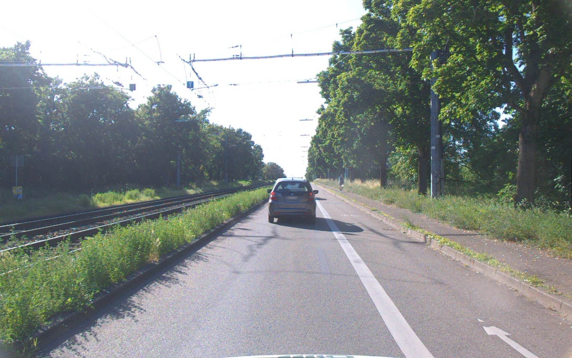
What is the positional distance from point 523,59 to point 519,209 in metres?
3.91

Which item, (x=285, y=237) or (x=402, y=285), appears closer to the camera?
(x=402, y=285)

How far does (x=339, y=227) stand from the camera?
1541 cm

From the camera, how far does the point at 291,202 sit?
15.8 metres

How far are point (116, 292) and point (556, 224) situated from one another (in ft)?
29.0

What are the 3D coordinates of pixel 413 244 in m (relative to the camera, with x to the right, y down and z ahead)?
(2.97, 1.57, 11.65)

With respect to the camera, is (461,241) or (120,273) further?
(461,241)

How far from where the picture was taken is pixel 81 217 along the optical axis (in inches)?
783

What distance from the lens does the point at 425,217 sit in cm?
1751

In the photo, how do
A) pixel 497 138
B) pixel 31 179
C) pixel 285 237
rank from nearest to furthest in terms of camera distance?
pixel 285 237 < pixel 497 138 < pixel 31 179

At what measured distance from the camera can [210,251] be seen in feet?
33.4

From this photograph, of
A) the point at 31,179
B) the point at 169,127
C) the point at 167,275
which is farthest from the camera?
the point at 169,127

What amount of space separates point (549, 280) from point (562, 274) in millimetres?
431

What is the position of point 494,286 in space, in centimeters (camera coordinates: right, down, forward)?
(304, 157, 717)

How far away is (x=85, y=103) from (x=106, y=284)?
51234 mm

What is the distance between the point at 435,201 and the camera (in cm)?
2010

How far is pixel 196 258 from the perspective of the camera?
30.2 feet

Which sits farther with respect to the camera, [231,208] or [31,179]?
[31,179]

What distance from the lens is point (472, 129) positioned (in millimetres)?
35816

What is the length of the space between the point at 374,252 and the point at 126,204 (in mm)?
20546

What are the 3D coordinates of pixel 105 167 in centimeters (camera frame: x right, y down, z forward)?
(-2256, -95, 5853)

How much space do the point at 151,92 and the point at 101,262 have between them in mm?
62729

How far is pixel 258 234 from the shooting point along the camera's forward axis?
13159 mm
